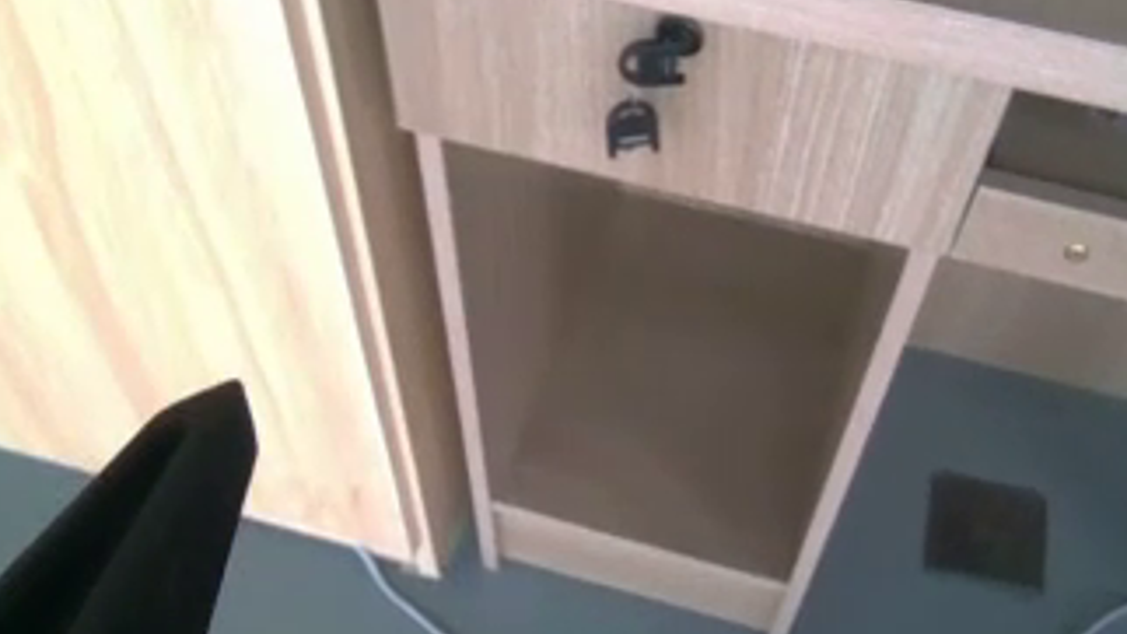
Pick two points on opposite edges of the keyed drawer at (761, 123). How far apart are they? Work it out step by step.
Physical size ≈ 29.7 cm
Opposite edges: (385, 38), (975, 172)
Size in pixels = √((975 - 385)² + (172 - 38)²) = 605 px
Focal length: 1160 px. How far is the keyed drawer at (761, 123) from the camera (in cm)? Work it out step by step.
Distance = focal length · physical size / size in pixels = 1160 · 29.7 / 605 = 56.9 cm
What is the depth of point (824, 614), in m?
1.129
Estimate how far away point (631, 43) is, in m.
0.511
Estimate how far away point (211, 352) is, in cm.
83.6
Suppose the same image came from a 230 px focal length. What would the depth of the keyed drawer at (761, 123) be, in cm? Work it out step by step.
Distance = focal length · physical size / size in pixels = 230 · 29.7 / 605 = 11.3 cm
